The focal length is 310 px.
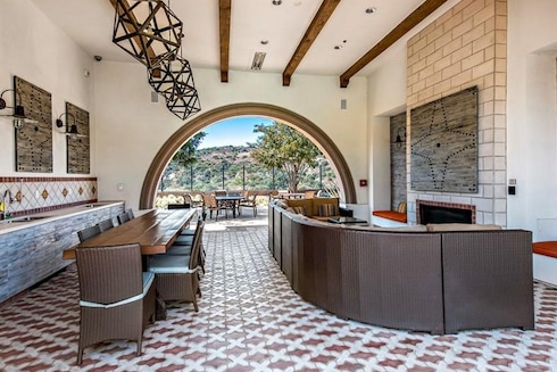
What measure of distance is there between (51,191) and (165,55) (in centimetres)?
395

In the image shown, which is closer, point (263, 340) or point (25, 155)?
point (263, 340)

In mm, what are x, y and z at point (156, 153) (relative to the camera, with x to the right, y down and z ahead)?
(-2901, -785, 7311)

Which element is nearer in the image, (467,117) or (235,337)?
(235,337)

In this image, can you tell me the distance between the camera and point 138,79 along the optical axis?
716 centimetres

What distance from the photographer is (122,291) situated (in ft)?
7.65

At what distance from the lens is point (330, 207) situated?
6.91m

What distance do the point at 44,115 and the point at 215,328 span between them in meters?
4.43

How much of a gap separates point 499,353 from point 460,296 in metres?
0.46

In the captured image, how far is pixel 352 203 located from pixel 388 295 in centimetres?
553

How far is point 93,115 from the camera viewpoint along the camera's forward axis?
691 centimetres

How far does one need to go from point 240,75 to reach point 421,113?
4.26 metres

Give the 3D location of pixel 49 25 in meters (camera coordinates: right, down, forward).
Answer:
(-3.78, -2.64, 5.01)

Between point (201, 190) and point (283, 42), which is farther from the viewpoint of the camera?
point (201, 190)

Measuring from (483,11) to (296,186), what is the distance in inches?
331

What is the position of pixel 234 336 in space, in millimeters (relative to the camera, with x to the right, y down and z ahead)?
(-391, 1323, 2777)

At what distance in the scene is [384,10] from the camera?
16.4 feet

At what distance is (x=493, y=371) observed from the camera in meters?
2.24

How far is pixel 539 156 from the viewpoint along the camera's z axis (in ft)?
13.8

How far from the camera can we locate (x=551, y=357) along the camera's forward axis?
2.41m

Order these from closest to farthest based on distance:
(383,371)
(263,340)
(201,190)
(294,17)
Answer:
(383,371) → (263,340) → (294,17) → (201,190)

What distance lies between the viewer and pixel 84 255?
7.36 ft

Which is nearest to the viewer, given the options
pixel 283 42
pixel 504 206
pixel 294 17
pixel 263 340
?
pixel 263 340
